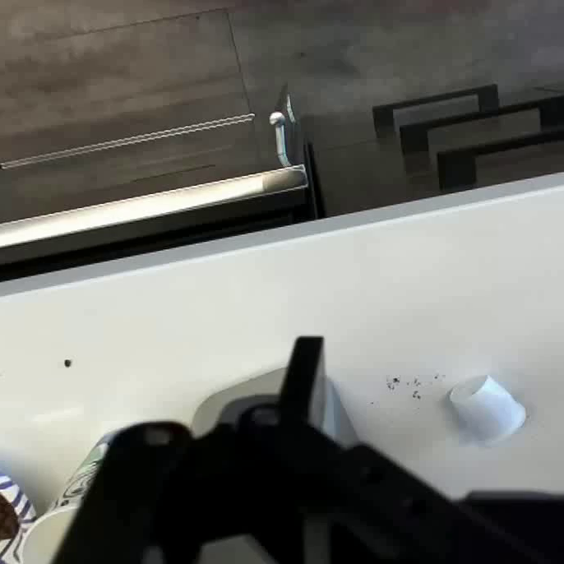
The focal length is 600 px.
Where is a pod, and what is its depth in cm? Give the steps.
Pixel: (487, 410)
Edges: (470, 378), (501, 439)
Apparent span = √((501 - 470)² + (439 - 378)²) = 68 px
Actual span ≈ 5.6 cm
Distance from the camera = focal length × actual span / apparent span = 600 × 5.6 / 68 = 49.4 cm
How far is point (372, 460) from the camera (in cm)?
9.5
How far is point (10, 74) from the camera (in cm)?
158.1
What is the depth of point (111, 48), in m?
1.585
